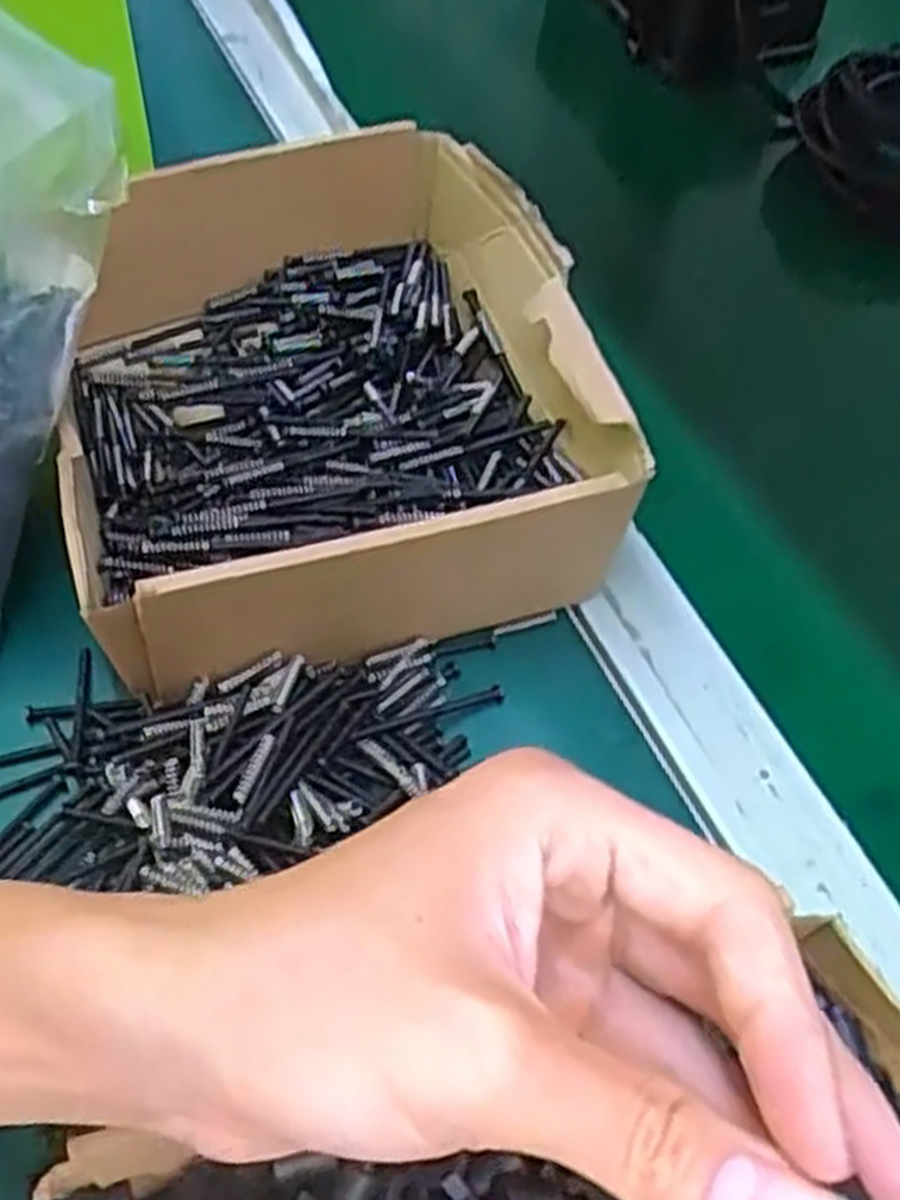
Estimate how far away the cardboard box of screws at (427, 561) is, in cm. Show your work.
Endpoints: (65, 550), (641, 427)
Actual size ≈ 23.0 cm
Size in pixels = √((641 − 65)² + (550 − 427)²) = 589 px
Focal length ≈ 1080 px
Depth = focal length × actual size ÷ size in pixels = 1080 × 23.0 ÷ 589 = 42.2 cm
